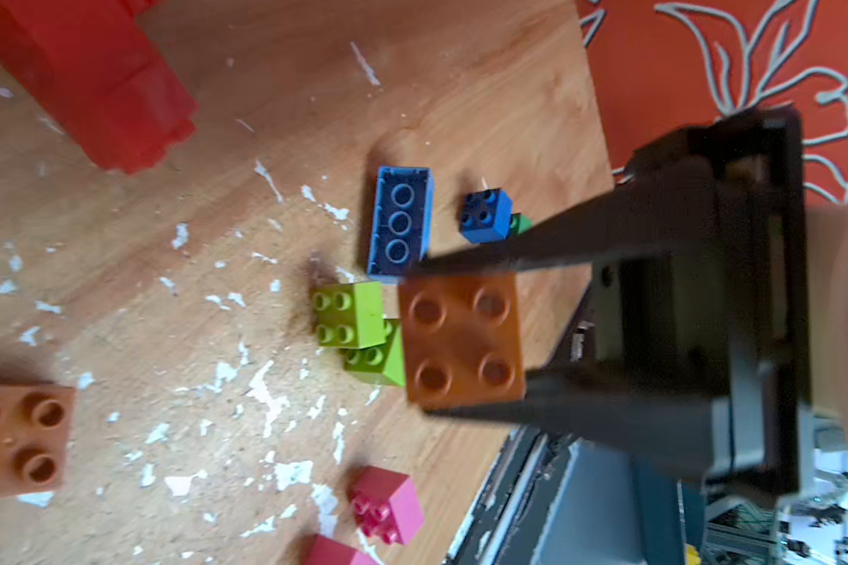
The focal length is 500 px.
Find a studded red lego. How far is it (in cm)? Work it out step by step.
Pixel: (386, 497)
Edges: (356, 515), (417, 496)
Size in pixels = √((417 - 356)² + (515 - 496)²) = 64 px
Physical size ≈ 3.6 cm
Depth = focal length × physical size / size in pixels = 500 × 3.6 / 64 = 28.1 cm
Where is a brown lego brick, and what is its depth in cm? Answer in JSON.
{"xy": [3, 432], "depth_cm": 15.4}
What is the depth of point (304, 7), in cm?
26.8
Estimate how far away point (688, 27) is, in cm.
60.9
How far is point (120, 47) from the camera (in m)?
0.171
